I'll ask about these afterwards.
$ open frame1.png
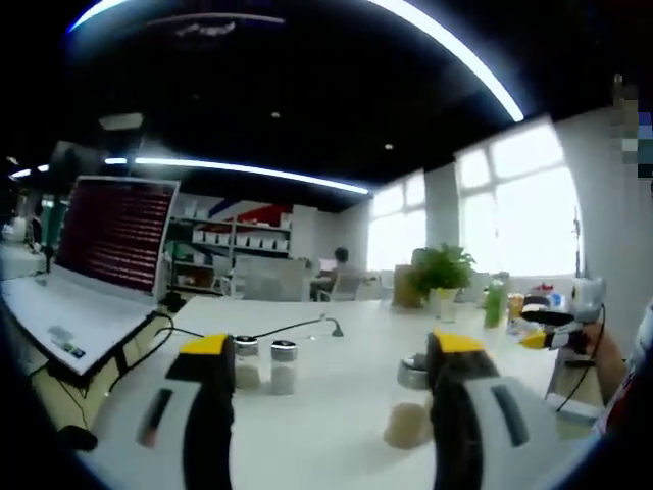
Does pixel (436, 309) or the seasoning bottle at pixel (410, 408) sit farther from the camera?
pixel (436, 309)

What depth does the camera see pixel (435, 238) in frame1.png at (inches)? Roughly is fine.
~117 inches

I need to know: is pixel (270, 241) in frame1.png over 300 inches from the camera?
no

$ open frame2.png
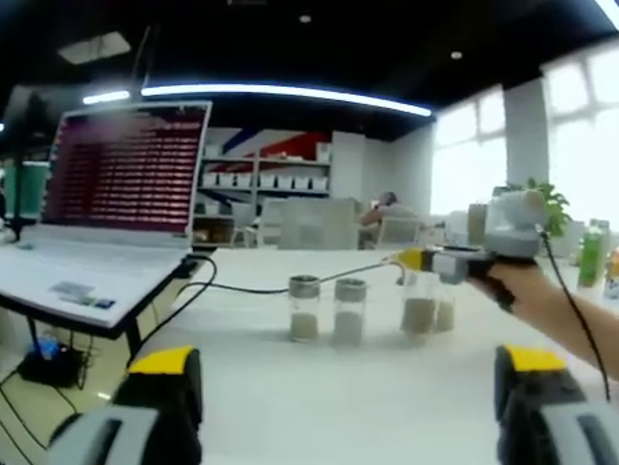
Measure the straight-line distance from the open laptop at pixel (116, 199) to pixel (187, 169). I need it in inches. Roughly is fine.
~5 inches

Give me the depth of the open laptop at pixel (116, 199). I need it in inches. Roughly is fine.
~15 inches

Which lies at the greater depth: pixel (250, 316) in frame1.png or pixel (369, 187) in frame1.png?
pixel (369, 187) in frame1.png

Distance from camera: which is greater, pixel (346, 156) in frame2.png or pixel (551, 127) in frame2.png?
pixel (346, 156) in frame2.png

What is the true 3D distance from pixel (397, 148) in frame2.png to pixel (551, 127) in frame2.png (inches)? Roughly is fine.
~145 inches

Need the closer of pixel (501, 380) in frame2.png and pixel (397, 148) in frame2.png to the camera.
pixel (501, 380) in frame2.png

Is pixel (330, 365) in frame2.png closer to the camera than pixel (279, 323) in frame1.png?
yes

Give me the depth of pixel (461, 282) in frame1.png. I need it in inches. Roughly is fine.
~37 inches

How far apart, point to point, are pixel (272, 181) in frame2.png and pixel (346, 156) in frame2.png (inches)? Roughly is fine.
~62 inches

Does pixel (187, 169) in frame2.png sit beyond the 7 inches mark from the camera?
yes

